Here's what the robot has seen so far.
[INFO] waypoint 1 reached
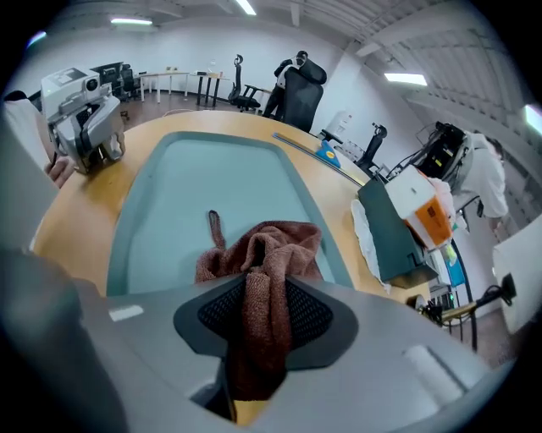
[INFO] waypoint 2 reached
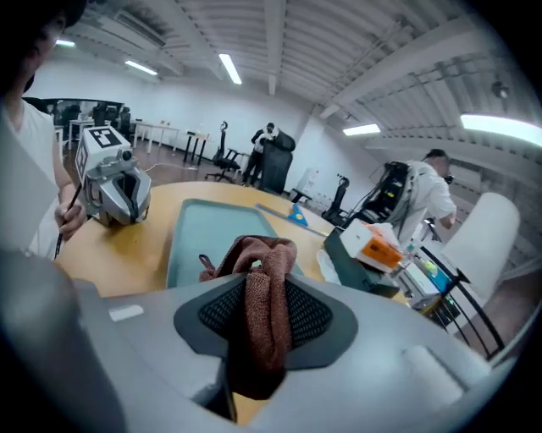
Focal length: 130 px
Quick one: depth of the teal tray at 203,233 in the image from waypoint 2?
25.7 centimetres
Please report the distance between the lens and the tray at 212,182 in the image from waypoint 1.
16.7 centimetres
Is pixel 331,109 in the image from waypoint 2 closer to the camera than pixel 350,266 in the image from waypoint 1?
no
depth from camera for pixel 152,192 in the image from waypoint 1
12.5 centimetres
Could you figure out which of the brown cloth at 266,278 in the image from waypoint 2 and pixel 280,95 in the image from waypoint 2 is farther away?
pixel 280,95 in the image from waypoint 2
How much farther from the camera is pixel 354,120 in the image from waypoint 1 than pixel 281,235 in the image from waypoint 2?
232.7 centimetres
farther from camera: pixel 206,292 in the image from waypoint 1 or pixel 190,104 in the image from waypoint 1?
pixel 190,104 in the image from waypoint 1
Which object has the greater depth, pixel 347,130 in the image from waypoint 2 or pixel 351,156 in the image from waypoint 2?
pixel 351,156 in the image from waypoint 2
